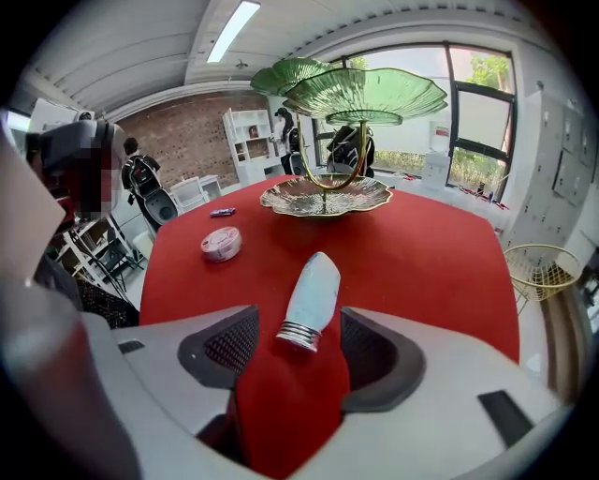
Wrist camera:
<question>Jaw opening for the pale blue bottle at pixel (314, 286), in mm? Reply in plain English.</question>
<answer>The true width of the pale blue bottle at pixel (314, 286) is 38mm.</answer>
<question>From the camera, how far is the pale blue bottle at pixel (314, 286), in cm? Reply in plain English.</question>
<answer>The pale blue bottle at pixel (314, 286) is at a depth of 11.3cm.</answer>
